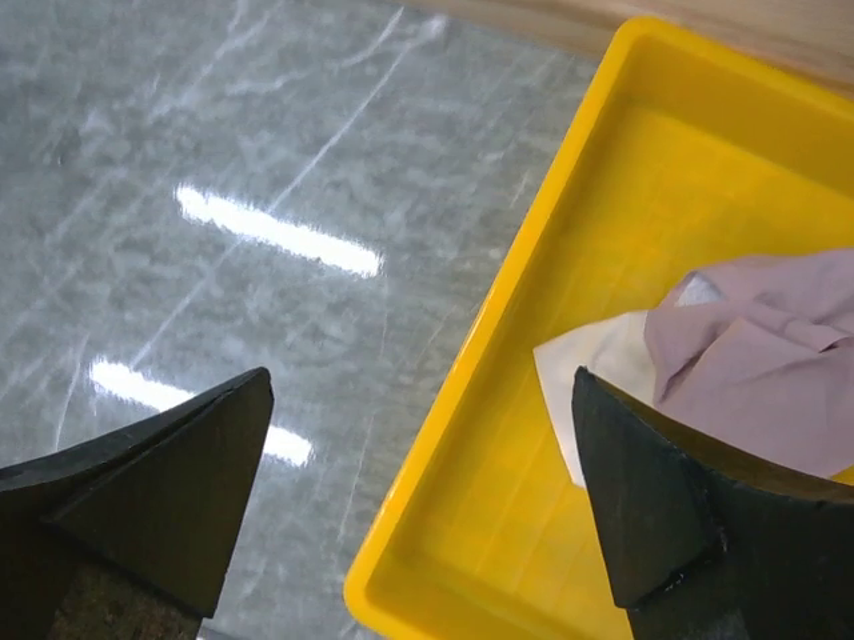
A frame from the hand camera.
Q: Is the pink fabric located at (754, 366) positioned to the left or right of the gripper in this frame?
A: Going by the photo, right.
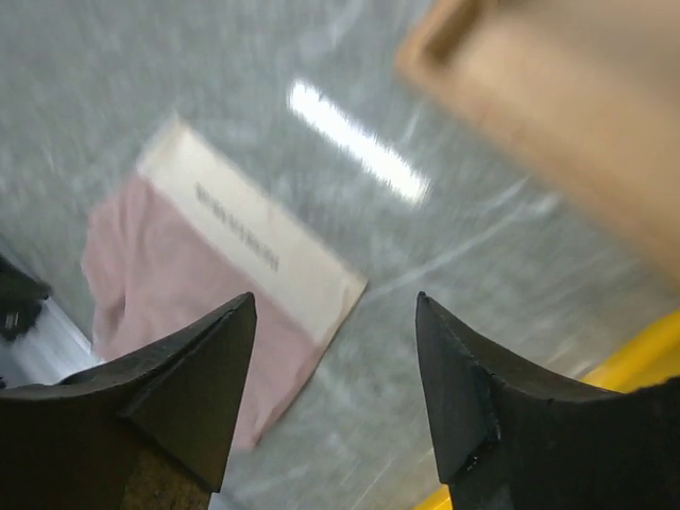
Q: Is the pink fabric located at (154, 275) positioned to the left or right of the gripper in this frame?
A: Going by the photo, left.
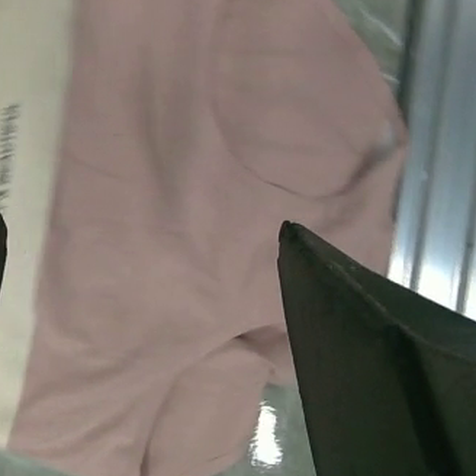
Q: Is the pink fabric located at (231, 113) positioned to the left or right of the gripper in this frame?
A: Going by the photo, right.
